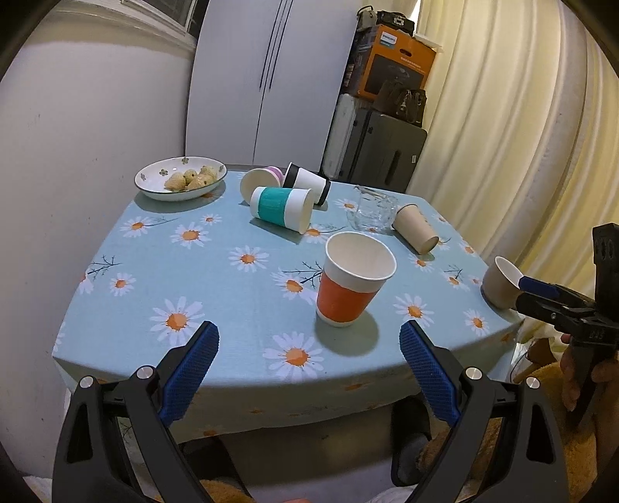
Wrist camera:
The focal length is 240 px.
Estimate how far from the lens the teal-sleeved cup at <282, 207> is.
0.357 m
camera to the counter at <216, 294> distance pls
0.265 m
depth check: the point at <408, 250> beyond the orange-sleeved cup at <350, 280>?
Yes
Depth comparison between the point at <284, 374> and the point at <312, 264>: which is farther?
The point at <312, 264>
What distance is the point at <136, 214> from the camera at?
0.340 m
Camera-wise, the point at <288, 175> or the point at <485, 191>, which is closer?
The point at <288, 175>
Work out how far the point at <310, 277> is from the camera's viewpoint.
0.324 m
